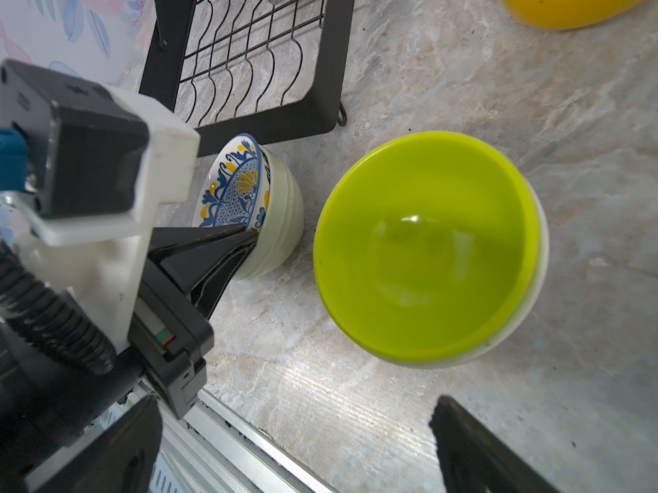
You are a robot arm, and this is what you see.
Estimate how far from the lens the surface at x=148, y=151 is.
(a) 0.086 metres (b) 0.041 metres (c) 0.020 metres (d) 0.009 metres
(a)

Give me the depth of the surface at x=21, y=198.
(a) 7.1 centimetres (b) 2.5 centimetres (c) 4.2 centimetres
(a)

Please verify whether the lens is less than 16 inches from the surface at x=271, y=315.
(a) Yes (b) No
(a)

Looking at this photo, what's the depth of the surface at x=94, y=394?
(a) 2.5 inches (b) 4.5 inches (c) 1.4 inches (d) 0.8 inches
(b)

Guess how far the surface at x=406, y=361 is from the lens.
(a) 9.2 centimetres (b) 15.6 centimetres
(b)

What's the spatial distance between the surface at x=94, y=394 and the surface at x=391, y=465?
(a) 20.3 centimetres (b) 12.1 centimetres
(a)

